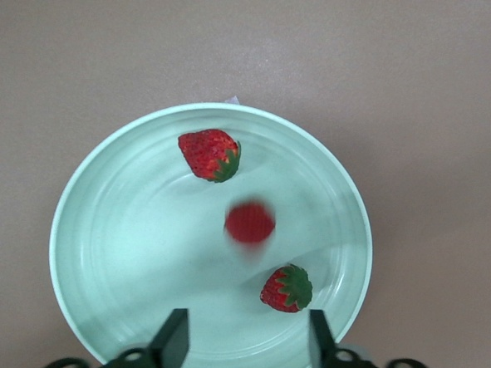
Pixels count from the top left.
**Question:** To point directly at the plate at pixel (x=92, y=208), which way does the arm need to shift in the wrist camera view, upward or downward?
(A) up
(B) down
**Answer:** (A)

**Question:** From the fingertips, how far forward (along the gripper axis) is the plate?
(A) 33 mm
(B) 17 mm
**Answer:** (A)

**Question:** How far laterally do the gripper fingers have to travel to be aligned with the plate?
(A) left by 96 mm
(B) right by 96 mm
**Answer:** (A)

